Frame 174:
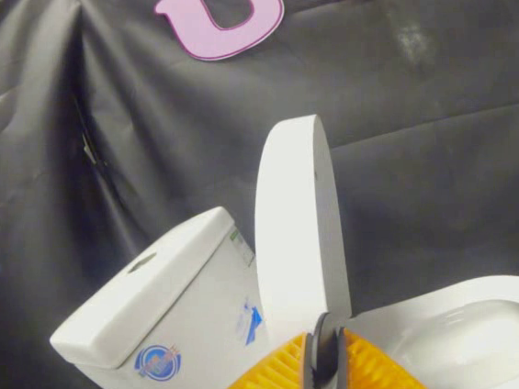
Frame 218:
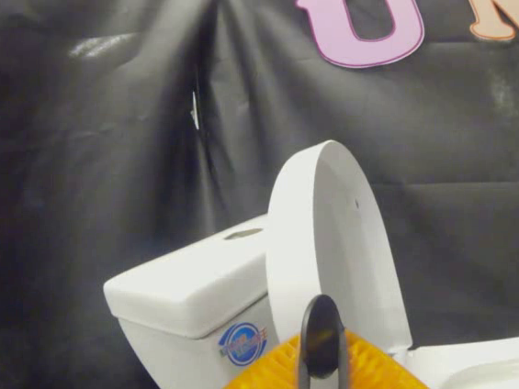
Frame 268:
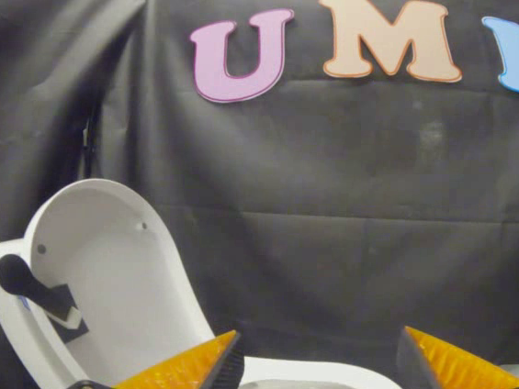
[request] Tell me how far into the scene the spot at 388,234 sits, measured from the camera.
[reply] 671 mm.
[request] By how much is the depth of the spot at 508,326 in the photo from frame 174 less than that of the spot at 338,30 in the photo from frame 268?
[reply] 346 mm.
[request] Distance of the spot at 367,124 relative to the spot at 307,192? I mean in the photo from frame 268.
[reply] 247 mm.
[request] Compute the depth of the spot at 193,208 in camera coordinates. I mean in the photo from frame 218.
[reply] 601 mm.
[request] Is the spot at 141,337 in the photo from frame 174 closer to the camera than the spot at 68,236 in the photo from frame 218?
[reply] Yep.
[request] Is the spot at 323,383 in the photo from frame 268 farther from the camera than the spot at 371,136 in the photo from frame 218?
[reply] Nope.
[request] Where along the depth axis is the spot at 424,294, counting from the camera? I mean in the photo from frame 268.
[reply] 637 mm.
